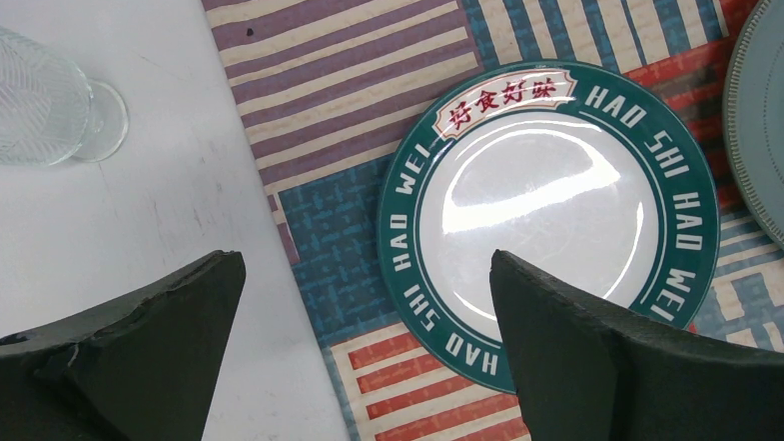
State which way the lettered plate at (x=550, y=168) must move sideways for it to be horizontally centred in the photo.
left
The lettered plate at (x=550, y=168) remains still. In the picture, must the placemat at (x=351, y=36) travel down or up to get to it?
down
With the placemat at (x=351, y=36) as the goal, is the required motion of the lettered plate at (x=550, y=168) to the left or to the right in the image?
left
